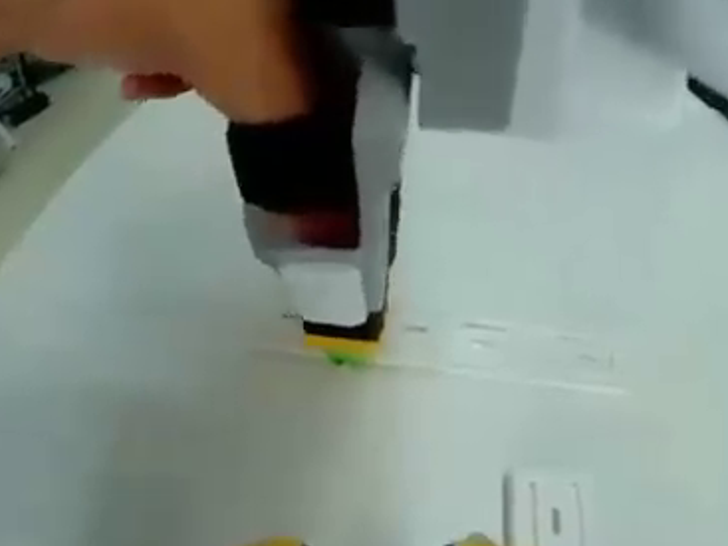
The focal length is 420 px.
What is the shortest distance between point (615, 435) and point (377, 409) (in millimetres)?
123

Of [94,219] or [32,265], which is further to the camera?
[94,219]

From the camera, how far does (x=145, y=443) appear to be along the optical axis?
155mm

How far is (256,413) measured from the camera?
17.0 centimetres

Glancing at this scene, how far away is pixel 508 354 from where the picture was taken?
0.202 meters

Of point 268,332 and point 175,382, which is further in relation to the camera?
point 268,332

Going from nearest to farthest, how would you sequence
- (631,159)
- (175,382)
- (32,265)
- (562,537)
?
(562,537)
(175,382)
(32,265)
(631,159)

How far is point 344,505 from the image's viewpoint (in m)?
0.145

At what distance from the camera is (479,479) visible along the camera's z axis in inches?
6.12

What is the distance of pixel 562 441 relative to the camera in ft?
0.553

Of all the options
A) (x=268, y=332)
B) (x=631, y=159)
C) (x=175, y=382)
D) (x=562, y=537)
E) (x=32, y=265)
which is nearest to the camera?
(x=562, y=537)

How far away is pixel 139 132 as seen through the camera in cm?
34.9

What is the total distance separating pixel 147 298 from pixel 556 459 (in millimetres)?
225

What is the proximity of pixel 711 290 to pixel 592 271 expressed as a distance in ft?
0.440

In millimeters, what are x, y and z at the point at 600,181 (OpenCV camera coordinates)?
(219, -94, 345)

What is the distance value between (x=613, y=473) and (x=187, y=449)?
19.7 centimetres

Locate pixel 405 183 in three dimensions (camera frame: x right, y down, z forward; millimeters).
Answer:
(29, -65, 297)

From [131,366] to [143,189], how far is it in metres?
0.158

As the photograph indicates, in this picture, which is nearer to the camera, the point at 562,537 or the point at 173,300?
the point at 562,537

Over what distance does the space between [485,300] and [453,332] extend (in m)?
0.032

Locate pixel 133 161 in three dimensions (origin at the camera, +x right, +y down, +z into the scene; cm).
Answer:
(-19.3, -10.2, 31.1)

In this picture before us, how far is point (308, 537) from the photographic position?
135 millimetres

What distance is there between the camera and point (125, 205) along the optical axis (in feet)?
0.879
